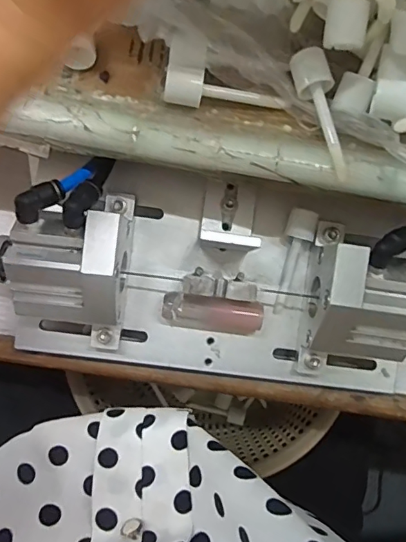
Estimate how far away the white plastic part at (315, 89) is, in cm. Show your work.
Endpoints: (301, 49), (346, 178)
Actual size ≈ 7.6 cm
Apparent size = √((346 − 301)² + (178 − 49)²) = 137 px
Focal length ≈ 480 px
Distance from the camera = focal length × actual size ÷ apparent size = 480 × 7.6 ÷ 137 = 26.6 cm
